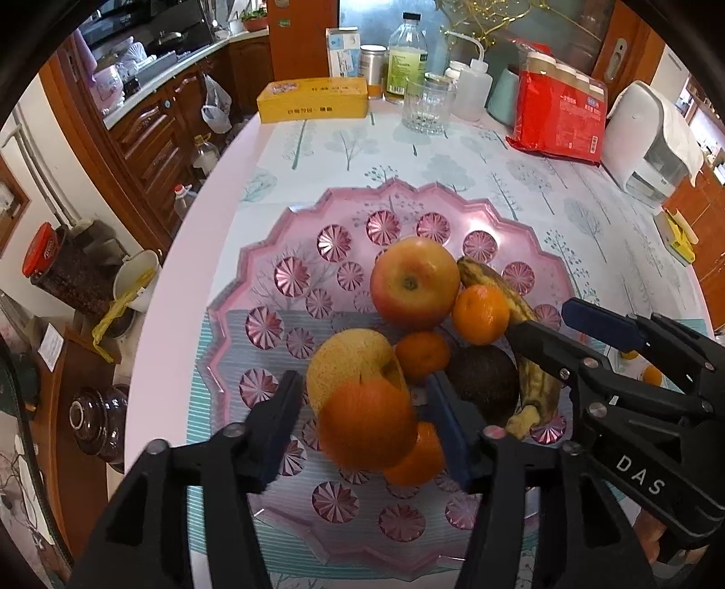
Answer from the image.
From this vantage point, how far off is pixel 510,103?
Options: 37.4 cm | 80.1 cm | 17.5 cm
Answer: 37.4 cm
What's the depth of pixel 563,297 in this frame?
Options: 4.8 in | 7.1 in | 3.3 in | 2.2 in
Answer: 7.1 in
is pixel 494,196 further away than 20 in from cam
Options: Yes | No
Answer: No
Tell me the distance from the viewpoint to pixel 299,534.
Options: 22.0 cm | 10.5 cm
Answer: 10.5 cm
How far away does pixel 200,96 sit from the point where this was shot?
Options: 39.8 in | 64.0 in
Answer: 39.8 in
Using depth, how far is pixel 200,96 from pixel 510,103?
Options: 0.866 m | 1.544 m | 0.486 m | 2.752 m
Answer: 1.544 m
